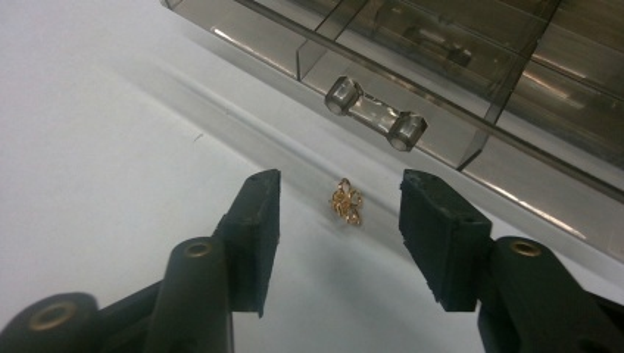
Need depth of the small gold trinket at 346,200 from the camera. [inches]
5.3
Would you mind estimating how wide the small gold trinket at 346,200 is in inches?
0.6
